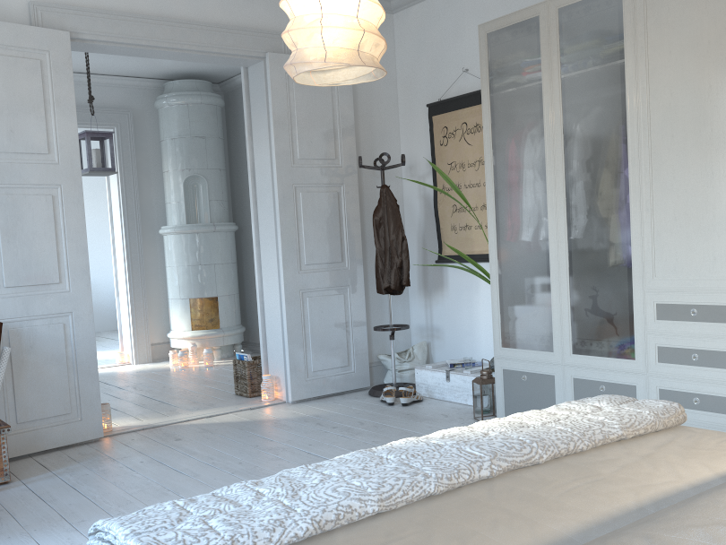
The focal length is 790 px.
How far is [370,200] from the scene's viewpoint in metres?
5.87

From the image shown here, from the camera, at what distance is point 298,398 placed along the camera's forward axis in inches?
212

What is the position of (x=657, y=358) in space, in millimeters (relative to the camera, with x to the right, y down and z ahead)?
(1307, 380, 3511)

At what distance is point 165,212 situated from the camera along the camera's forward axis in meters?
8.12

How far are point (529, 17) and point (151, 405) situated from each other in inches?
142

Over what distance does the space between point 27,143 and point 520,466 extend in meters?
3.63

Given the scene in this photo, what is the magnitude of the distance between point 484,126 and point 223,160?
4.23 metres

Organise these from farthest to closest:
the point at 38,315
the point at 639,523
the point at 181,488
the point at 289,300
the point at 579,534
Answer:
1. the point at 289,300
2. the point at 38,315
3. the point at 181,488
4. the point at 579,534
5. the point at 639,523

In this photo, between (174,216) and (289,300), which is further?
(174,216)

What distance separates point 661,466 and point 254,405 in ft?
13.1

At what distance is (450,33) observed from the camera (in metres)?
5.52

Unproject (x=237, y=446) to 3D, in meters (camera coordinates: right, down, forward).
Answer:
(-0.68, 0.95, 4.29)

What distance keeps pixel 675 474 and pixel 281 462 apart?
8.57 feet

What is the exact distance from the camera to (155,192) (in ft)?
26.4

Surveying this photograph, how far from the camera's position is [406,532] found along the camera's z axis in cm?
135

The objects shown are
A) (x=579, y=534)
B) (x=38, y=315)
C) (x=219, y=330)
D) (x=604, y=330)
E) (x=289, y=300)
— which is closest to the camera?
(x=579, y=534)

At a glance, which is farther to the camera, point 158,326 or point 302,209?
point 158,326

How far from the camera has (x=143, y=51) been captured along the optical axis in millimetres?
4944

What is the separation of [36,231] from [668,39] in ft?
10.9

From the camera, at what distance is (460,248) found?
5546mm

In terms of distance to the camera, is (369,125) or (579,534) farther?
(369,125)

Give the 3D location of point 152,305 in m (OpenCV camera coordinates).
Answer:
(-2.12, 0.33, 8.03)

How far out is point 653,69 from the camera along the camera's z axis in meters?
3.45
